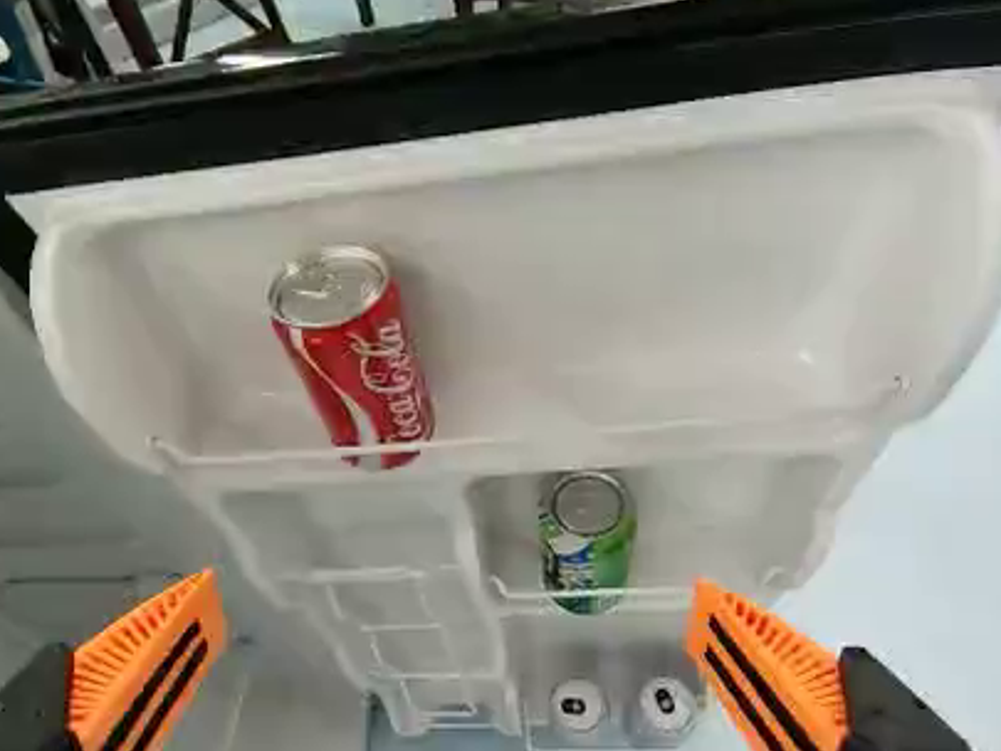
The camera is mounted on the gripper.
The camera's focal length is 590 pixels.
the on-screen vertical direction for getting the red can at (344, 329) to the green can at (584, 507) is down
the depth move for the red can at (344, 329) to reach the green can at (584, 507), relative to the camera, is farther
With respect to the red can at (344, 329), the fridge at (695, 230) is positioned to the right in the frame.
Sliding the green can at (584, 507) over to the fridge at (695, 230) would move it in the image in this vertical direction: up.
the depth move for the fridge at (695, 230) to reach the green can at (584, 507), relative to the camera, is farther
